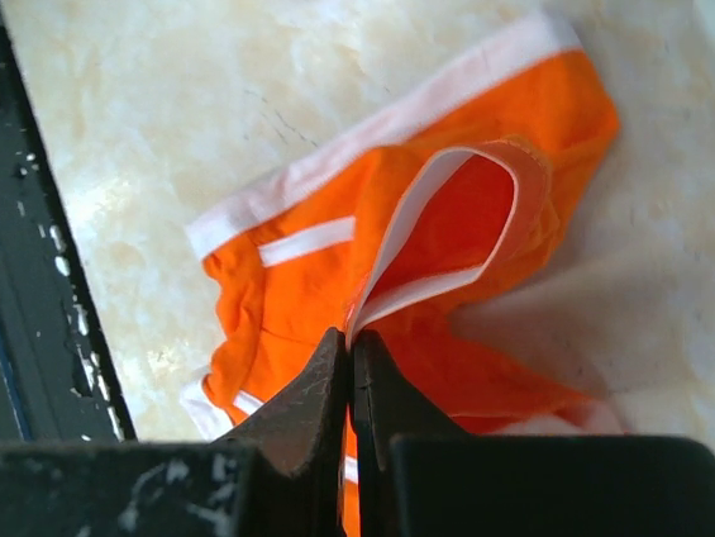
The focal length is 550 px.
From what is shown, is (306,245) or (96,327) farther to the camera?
(96,327)

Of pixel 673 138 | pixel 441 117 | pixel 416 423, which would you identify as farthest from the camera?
pixel 441 117

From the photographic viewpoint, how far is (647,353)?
8.13 inches

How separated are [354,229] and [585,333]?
101 mm

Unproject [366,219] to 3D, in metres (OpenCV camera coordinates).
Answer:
(0.004, -0.019, 0.217)

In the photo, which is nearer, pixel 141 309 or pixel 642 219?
pixel 642 219

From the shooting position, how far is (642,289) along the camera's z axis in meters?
0.21

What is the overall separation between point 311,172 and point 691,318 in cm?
16.5

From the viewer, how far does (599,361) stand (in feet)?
0.70

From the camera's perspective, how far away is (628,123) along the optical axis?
0.20 m

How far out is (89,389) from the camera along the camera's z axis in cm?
30.0

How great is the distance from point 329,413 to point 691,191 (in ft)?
0.58

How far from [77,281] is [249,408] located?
5.03 inches

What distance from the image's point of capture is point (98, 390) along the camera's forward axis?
29.7 cm

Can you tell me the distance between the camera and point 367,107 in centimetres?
24.0

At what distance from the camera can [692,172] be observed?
19.8 centimetres

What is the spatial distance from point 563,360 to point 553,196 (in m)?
0.07

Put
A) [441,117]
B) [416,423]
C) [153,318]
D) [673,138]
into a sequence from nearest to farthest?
[416,423] < [673,138] < [441,117] < [153,318]

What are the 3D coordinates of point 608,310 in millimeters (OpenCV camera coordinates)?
(98, 16, 211)

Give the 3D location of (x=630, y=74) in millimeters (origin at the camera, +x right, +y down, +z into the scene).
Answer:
(104, -74, 204)

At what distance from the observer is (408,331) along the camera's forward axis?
0.691 feet

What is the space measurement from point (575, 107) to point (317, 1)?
0.12m
